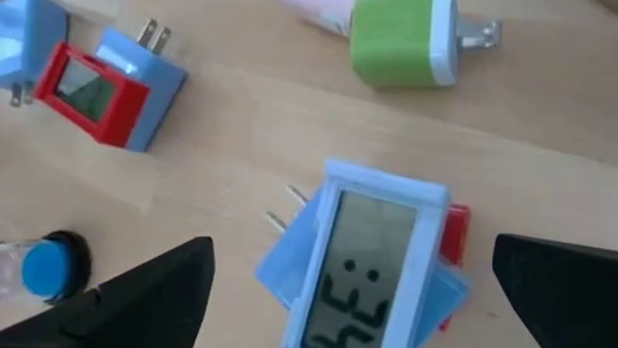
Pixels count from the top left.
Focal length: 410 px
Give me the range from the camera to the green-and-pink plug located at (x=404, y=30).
0.152 m
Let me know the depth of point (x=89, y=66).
0.212 m
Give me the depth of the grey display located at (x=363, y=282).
0.109 m
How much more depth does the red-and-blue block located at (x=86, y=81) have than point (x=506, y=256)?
0.110 m
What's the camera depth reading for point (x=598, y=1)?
0.153 m
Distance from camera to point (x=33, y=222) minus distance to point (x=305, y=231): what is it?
0.145 m
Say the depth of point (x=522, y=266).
0.094 m
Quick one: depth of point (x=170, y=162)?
0.232 m
